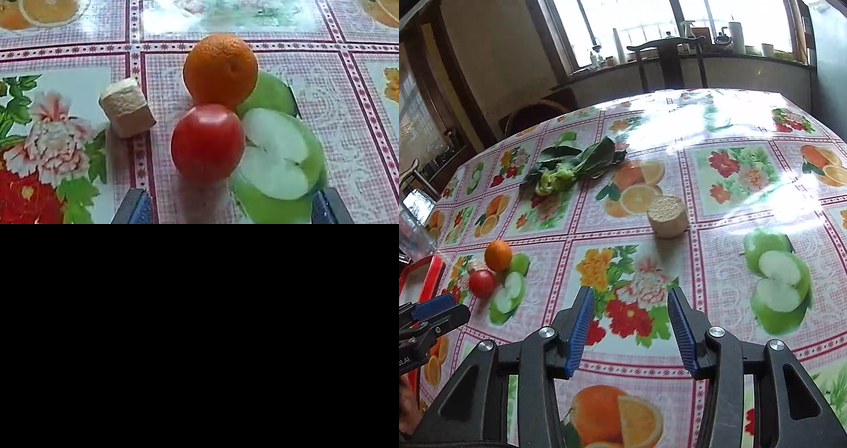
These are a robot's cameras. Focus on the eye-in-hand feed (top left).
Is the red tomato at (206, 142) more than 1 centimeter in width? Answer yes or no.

Yes

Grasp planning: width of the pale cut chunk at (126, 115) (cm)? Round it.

2 centimeters

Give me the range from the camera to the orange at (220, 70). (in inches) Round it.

7 inches

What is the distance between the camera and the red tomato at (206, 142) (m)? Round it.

0.15 meters

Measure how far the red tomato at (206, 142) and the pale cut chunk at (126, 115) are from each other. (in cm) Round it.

4 centimeters

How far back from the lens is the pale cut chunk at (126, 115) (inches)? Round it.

6 inches

